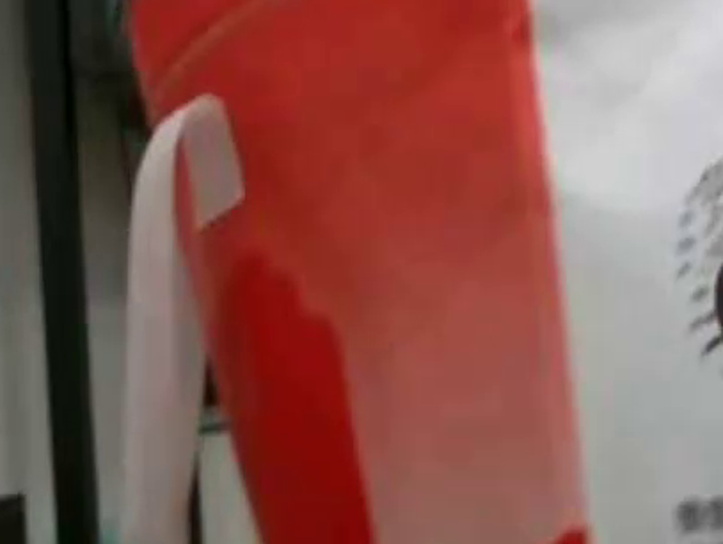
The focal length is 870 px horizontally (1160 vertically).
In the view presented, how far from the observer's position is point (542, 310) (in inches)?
6.94

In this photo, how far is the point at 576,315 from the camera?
0.573 feet

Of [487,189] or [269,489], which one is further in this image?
[269,489]

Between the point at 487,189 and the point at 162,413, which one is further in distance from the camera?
the point at 162,413

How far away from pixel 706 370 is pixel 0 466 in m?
0.94

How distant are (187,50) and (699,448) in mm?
149

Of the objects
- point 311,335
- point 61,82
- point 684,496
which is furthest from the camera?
point 61,82

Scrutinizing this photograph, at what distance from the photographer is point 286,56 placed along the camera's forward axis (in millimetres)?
213

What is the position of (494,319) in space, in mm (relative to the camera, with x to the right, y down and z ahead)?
(27, 7, 180)

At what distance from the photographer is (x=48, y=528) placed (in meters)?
1.06

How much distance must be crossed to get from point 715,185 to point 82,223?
35.72 inches

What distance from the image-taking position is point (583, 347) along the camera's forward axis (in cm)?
17.4

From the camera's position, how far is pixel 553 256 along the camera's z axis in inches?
6.96

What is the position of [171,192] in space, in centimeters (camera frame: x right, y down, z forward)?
(-5.1, -1.6, 22.6)

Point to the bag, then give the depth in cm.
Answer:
(667, 265), 17.5 cm

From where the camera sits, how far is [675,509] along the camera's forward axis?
168 mm

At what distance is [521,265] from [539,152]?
0.02 meters

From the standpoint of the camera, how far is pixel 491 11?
7.26 inches
